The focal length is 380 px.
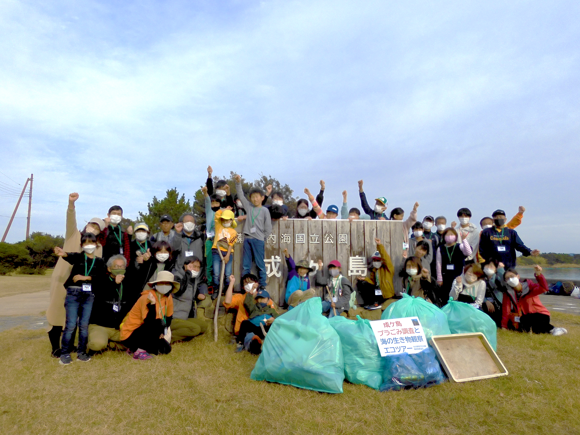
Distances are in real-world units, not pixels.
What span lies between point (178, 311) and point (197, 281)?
1.84 feet

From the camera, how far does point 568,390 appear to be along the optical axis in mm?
3358

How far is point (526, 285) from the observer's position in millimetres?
5862

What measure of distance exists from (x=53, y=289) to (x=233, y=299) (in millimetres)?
2392

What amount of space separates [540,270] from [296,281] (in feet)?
11.9

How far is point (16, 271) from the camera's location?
848 inches

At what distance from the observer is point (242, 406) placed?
3.14 meters

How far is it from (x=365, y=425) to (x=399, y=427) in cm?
24

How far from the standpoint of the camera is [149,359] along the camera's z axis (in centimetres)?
459

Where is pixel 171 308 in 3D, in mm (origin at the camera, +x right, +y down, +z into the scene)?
(-1591, 1218, 5048)

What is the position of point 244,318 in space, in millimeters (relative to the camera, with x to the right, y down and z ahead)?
(-641, 1421, 5283)

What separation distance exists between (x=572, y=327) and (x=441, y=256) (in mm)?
2398

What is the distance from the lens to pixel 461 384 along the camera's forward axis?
354 centimetres

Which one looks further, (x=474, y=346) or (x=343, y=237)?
(x=343, y=237)

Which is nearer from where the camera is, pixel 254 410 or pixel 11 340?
pixel 254 410

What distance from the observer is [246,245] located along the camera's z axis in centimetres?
621

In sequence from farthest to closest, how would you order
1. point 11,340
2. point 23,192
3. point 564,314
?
point 23,192 > point 564,314 > point 11,340

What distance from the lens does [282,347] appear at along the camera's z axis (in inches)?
145

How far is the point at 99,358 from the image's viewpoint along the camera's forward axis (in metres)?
4.63

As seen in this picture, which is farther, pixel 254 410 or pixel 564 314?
pixel 564 314

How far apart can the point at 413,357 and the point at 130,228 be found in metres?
4.75

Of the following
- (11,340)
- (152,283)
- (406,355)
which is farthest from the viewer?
(11,340)

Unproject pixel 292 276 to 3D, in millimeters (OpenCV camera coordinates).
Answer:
(45, 992, 6274)
